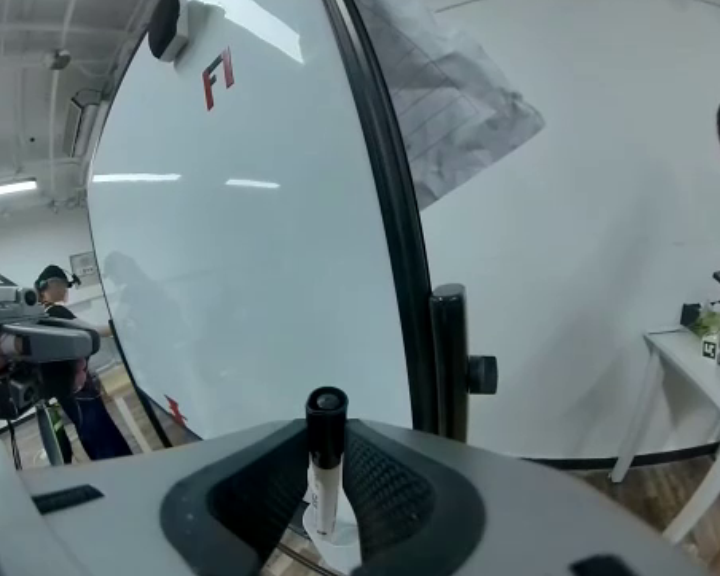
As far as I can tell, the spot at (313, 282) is 18.6 cm from the camera.
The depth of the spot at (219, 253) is 23.2 cm.
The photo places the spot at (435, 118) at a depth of 15.1 cm.
